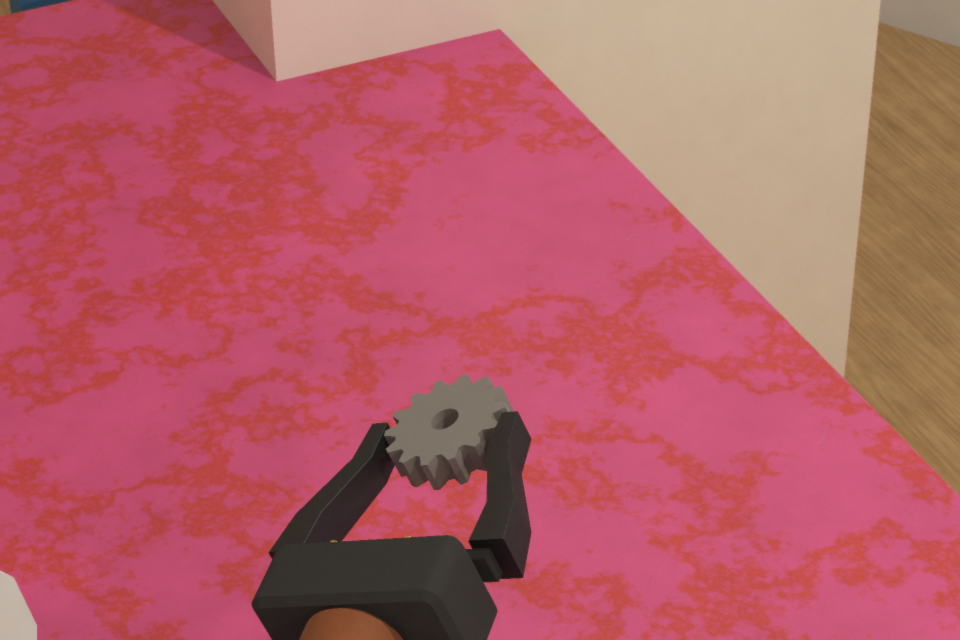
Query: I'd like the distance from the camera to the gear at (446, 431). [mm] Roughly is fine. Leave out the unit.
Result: 984
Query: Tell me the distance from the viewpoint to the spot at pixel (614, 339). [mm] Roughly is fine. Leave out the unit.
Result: 1289
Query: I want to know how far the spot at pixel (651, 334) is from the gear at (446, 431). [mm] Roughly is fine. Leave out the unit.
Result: 330
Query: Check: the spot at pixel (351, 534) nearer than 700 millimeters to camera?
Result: No
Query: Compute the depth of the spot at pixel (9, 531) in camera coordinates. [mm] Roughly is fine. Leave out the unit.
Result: 1165
